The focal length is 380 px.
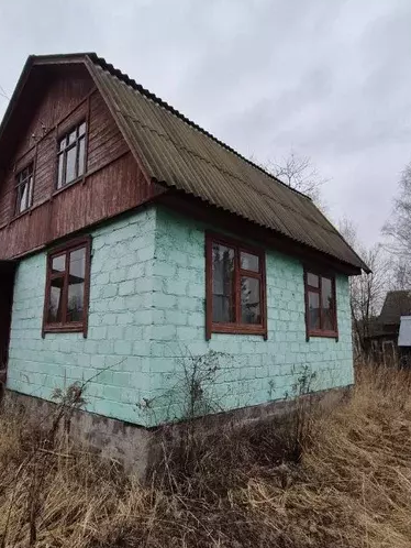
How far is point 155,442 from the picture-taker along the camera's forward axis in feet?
15.9

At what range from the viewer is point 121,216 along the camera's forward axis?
19.5 feet

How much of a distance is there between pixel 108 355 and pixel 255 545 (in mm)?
3192

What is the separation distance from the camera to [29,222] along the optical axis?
8731mm

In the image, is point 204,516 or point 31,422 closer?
point 204,516

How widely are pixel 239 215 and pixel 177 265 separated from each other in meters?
1.41

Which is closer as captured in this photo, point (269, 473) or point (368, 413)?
point (269, 473)

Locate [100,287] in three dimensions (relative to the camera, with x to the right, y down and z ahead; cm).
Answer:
(-169, 22, 611)

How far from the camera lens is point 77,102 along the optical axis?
299 inches

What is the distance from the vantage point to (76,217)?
7003 millimetres

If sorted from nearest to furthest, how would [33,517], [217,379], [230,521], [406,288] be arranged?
[33,517] < [230,521] < [217,379] < [406,288]

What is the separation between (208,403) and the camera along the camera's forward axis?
5.64 m

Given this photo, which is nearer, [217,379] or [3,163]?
[217,379]

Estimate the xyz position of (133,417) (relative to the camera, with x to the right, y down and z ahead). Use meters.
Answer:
(-0.96, 1.89, 4.98)

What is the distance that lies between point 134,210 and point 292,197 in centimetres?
669

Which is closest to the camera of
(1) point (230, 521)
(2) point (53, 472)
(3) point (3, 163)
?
(1) point (230, 521)

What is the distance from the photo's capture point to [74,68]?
7494 millimetres

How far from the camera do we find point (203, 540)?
11.2 ft

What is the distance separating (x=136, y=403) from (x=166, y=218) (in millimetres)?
2579

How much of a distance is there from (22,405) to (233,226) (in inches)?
229

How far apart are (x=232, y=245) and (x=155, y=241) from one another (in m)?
1.82

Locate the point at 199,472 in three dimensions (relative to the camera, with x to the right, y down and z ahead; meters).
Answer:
(-0.08, 2.46, 4.67)

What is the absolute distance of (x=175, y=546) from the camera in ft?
10.9
